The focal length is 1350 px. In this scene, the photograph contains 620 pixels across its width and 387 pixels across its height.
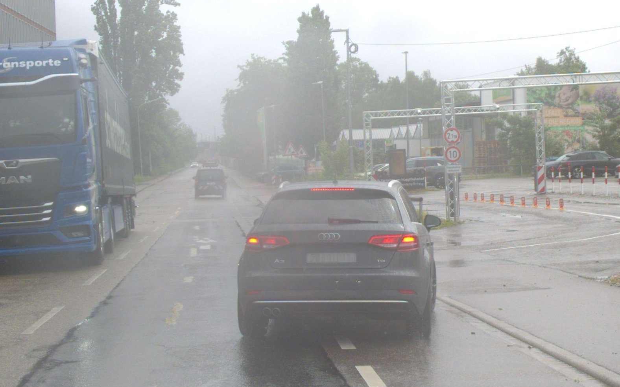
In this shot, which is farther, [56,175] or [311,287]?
[56,175]

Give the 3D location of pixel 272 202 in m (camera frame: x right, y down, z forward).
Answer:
(-0.31, 0.08, 11.33)

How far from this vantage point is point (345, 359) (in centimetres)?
1126

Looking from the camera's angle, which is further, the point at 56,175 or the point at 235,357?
the point at 56,175

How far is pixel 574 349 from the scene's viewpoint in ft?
36.5

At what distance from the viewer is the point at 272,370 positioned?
11.3 m

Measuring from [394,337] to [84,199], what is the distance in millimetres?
11992

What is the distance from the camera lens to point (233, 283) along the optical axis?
11.3 metres

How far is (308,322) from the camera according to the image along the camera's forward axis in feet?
37.5

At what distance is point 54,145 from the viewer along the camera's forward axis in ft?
73.8

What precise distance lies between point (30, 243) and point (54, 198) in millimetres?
861

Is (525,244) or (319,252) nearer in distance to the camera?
(319,252)

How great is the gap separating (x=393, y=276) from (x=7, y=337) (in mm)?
4046

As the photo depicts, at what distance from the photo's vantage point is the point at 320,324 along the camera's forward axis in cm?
1128

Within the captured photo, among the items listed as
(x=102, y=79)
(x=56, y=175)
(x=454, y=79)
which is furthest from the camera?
(x=454, y=79)

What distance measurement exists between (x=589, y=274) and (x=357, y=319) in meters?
7.46

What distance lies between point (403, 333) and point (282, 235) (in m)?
1.30

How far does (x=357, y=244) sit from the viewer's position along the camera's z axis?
11.3 meters

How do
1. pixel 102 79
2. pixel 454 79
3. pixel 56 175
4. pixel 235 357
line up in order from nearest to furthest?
1. pixel 235 357
2. pixel 56 175
3. pixel 102 79
4. pixel 454 79

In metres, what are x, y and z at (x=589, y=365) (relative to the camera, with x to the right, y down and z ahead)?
(2.10, 1.29, 10.10)

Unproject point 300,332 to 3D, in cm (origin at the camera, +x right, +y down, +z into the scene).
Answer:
(-8, 117, 1135)

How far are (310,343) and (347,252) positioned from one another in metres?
0.83

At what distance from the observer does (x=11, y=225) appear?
2235 cm
